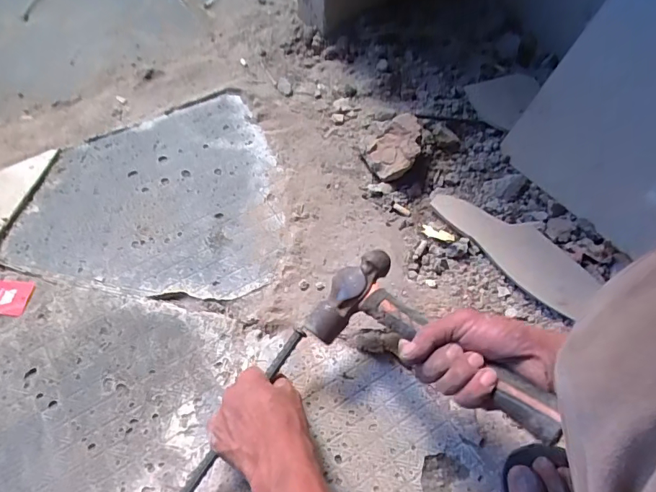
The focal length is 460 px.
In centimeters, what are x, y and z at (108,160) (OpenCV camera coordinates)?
(-34.4, -13.4, 71.4)

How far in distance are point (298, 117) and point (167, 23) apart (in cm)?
43.4

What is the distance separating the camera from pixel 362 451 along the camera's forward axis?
493 millimetres

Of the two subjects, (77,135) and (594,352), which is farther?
(77,135)

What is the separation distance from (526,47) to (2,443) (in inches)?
36.83

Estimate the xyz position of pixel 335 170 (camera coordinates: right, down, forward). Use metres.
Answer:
(0.012, -0.116, 0.700)

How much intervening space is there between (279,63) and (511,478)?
75.0 centimetres

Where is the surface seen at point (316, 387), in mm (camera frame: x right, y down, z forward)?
(-13, 165, 530)

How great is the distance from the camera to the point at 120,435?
50.1cm

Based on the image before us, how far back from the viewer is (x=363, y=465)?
0.486 m

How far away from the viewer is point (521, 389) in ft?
1.219

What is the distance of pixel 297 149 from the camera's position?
727mm

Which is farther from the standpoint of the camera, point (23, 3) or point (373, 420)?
point (23, 3)

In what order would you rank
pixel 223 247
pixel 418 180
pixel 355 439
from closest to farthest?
pixel 355 439
pixel 223 247
pixel 418 180

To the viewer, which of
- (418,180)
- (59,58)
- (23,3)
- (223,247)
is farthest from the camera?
(23,3)

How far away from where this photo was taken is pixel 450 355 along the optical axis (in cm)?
40.2

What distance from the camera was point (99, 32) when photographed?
935 mm

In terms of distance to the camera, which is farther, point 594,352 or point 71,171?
point 71,171

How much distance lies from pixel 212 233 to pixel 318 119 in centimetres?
28.0

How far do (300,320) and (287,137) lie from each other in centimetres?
32.0

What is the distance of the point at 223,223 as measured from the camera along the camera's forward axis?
2.127ft

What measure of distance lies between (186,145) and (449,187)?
1.375 feet

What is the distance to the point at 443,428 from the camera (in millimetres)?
504
